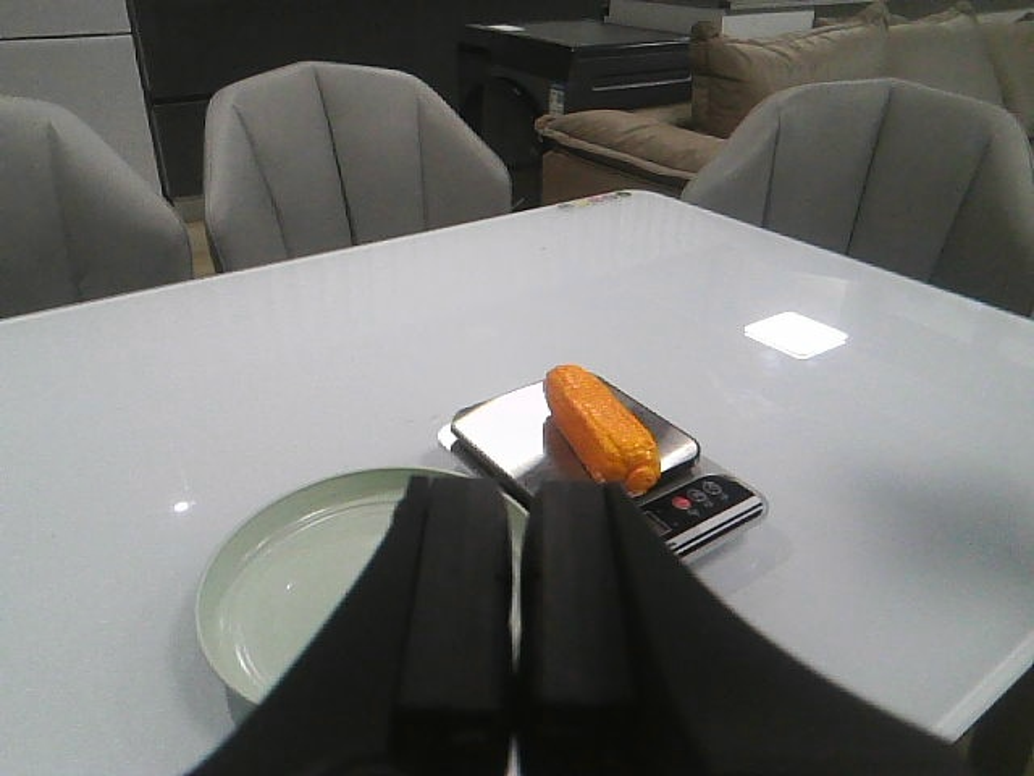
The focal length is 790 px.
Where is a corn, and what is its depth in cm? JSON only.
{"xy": [616, 448], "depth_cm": 48.5}
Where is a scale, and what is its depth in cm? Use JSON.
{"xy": [504, 437], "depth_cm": 55.4}
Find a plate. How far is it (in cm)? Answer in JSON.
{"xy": [278, 577], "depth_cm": 46.9}
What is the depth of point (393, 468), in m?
0.533
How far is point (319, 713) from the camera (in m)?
0.067
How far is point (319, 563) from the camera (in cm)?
48.3
